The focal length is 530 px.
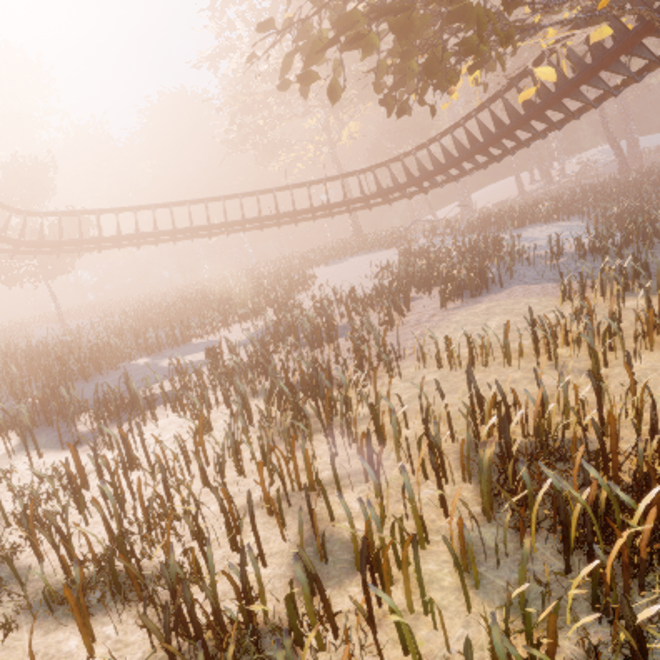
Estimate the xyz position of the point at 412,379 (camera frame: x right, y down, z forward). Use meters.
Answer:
(1.90, 1.21, 12.89)

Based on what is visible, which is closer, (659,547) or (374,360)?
(659,547)

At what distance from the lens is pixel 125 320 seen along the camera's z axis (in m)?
29.8

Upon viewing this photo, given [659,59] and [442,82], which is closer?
[442,82]

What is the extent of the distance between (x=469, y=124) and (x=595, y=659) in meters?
84.3

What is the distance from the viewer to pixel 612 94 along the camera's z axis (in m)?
16.2

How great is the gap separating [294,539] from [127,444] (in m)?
5.05

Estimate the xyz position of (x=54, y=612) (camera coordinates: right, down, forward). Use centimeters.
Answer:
(-374, 383, 672)

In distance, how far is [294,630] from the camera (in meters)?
5.40

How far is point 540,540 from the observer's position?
6570 mm

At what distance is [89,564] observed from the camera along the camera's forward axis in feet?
25.2

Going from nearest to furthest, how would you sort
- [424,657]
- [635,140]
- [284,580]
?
[424,657] < [284,580] < [635,140]

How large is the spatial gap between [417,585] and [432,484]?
224 centimetres

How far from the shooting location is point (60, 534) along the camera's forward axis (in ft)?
24.7

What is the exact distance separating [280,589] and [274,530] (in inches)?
51.5

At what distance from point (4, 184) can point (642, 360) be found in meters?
36.3

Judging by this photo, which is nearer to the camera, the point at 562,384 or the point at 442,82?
the point at 562,384

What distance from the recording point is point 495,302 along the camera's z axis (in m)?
18.1

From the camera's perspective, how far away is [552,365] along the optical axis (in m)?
12.1

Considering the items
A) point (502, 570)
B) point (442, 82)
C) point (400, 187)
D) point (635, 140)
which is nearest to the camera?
point (502, 570)

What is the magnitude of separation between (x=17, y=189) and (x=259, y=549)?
33944 mm

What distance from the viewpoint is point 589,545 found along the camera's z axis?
220 inches

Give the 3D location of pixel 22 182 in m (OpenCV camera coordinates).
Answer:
(-19.57, -9.29, 32.66)
